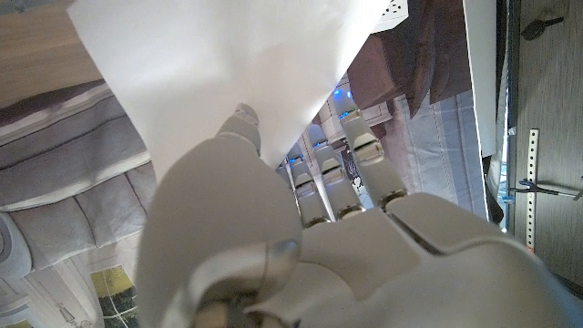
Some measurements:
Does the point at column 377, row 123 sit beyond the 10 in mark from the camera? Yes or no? Yes
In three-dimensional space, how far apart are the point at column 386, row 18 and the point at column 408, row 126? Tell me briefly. 10.9 in or so.
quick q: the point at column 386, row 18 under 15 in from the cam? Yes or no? No
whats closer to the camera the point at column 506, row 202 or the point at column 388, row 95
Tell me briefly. Going with the point at column 388, row 95.
